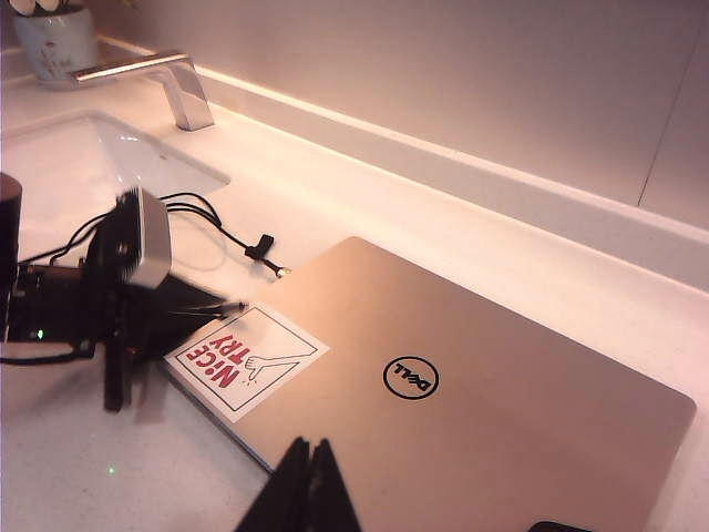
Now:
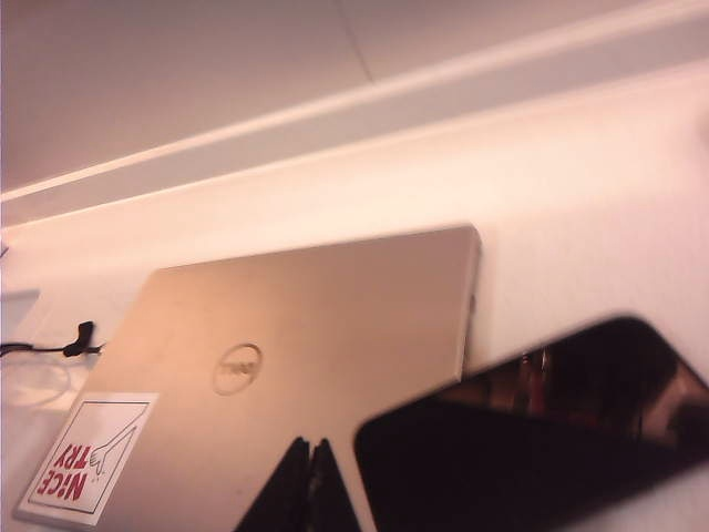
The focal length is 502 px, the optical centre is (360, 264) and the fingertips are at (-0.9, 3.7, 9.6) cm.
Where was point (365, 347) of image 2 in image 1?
[546, 446]
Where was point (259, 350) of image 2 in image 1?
[437, 376]
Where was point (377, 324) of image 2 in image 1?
[565, 433]
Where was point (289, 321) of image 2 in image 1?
[475, 369]
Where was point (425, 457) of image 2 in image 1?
out of view
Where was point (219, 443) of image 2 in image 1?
[375, 433]
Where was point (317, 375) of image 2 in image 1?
[489, 437]
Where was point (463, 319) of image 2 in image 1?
[658, 495]
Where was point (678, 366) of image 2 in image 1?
out of view
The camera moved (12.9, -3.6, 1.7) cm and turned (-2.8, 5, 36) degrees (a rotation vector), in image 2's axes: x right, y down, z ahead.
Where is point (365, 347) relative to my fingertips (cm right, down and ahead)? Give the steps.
In image 1: (546, 446)
Lens distortion: small
Corrected for the turn = (546, 446) rotated by (2.8, -5, -36) degrees = (559, 291)
Shift in x = 559 - 365 = 194 px
Pixels from centre = 559 - 360 = 199 px
Depth = (focal length × move right - pixels from centre × move ahead) / shift = (502 × 12.9 - 199 × 1.7) / 194 = (6475.8 - 338.3) / 194 = 6137.5 / 194 = 31.6 cm
Right of the camera = (x - centre x) × depth / focal length = (365 - 360) × 31.6 / 502 = 0.3 cm
Down from the camera = (y - centre y) × depth / focal length = (347 - 264) × 31.6 / 502 = 5.2 cm
Offset = (right, down, depth) - fingertips = (0.3, 5.2, 31.6) - (-0.9, 3.7, 9.6) = (1.2, 1.5, 22.0) cm
Would the fingertips close on that exact spot? no
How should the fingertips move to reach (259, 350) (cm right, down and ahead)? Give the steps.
In image 1: (437, 376)
Lens distortion: small
Corrected for the turn = (437, 376) rotated by (2.8, -5, -36) degrees = (437, 299)
Shift in x = 437 - 259 = 178 px
Pixels from centre = 437 - 360 = 77 px
Depth = (focal length × move right - pixels from centre × move ahead) / shift = (502 × 12.9 - 77 × 1.7) / 178 = (6475.8 - 130.9) / 178 = 6344.9 / 178 = 35.6 cm
Right of the camera = (x - centre x) × depth / focal length = (259 - 360) × 35.6 / 502 = -7.2 cm
Down from the camera = (y - centre y) × depth / focal length = (350 - 264) × 35.6 / 502 = 6.1 cm
Offset = (right, down, depth) - fingertips = (-7.2, 6.1, 35.6) - (-0.9, 3.7, 9.6) = (-6.3, 2.4, 26.0) cm
Would the fingertips close on that exact spot? no
